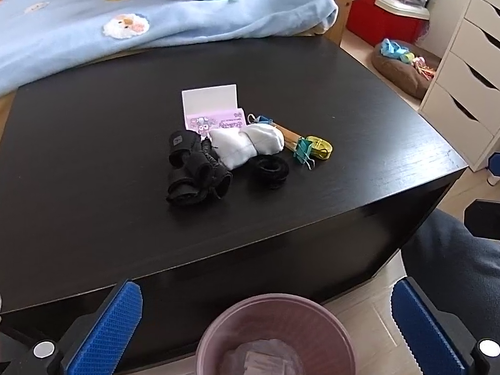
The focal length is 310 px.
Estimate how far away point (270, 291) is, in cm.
42.6
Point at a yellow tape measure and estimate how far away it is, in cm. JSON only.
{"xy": [321, 149], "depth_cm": 32.1}
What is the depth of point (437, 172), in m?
0.347
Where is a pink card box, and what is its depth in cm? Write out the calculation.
Pixel: (212, 118)
Opposite edges: (183, 115), (238, 107)
Apparent size = sqrt((238 - 183)**2 + (115 - 107)**2) = 56 px
Physical size ~ 6.3 cm
Distance from the camera = focal length * physical size / apparent size = 310 * 6.3 / 56 = 34.9 cm
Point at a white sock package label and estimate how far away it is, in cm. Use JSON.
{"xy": [263, 366], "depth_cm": 49.1}
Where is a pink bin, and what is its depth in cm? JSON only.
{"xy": [207, 341], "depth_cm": 35.6}
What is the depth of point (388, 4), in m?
1.296
